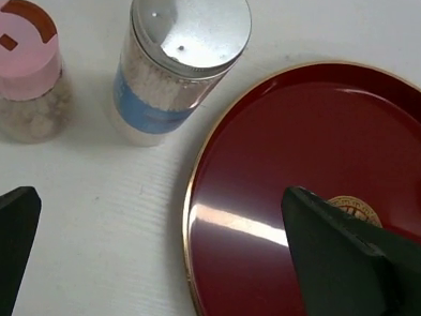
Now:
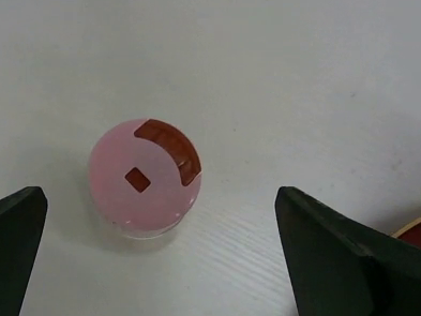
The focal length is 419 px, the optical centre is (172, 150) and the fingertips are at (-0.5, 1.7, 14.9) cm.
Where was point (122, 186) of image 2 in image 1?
out of view
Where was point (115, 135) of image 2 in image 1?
out of view
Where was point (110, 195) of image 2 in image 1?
out of view
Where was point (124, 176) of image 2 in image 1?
out of view
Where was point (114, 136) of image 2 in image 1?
out of view
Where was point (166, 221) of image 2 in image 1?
[36, 70]
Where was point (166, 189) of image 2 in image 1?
[31, 47]
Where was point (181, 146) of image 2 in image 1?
[39, 16]
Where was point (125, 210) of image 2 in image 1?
[1, 65]
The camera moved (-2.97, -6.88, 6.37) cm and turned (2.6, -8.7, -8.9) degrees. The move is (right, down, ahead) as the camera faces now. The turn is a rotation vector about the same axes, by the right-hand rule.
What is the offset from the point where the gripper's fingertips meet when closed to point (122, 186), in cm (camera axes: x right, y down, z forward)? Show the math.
Same point in image 1: out of view, so can't triangulate
Estimated depth ~ 16.8 cm
Right of the camera = (x - centre x) * depth / focal length = (122 - 172) * 16.8 / 419 = -2.0 cm
Down from the camera = (y - centre y) * depth / focal length = (186 - 150) * 16.8 / 419 = 1.4 cm
Offset = (right, down, depth) - fingertips = (-2.0, 1.4, 16.8) - (-0.5, 1.7, 14.9) = (-1.5, -0.3, 1.9) cm
If I closed now, would that point be between the fingertips? maybe
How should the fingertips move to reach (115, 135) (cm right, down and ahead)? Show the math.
Same point in image 1: out of view, so can't triangulate
Estimated depth ~ 17.2 cm
Right of the camera = (x - centre x) * depth / focal length = (115 - 172) * 17.2 / 419 = -2.3 cm
Down from the camera = (y - centre y) * depth / focal length = (135 - 150) * 17.2 / 419 = -0.6 cm
Offset = (right, down, depth) - fingertips = (-2.3, -0.6, 17.2) - (-0.5, 1.7, 14.9) = (-1.8, -2.3, 2.3) cm
If I closed now, would that point be between the fingertips? no
